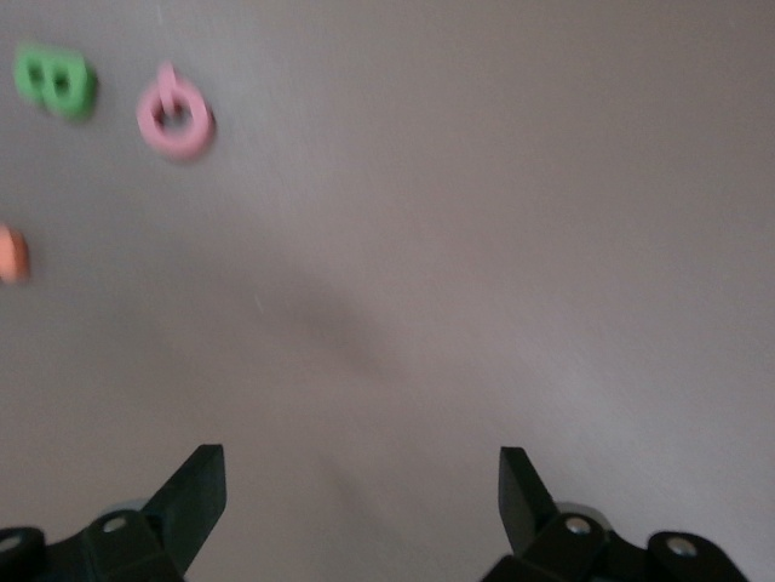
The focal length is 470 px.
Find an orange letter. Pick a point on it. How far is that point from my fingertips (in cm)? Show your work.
Where the fingertips would meet: pixel (361, 473), depth: about 16.4 cm
Orange letter: pixel (10, 255), depth: about 21.8 cm
Ahead = object depth - fingertip depth = 21.8 - 16.4 = 5.4 cm
Right of the fingertips: about -16.9 cm
Down from the fingertips: about -8.1 cm
Straight-line distance = sqrt(ahead^2 + right^2 + down^2) = sqrt(5.4^2 + (-16.9)^2 + (-8.1)^2) = 19.5 cm
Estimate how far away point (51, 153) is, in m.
0.224
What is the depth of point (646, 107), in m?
0.233
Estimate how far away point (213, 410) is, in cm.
23.2
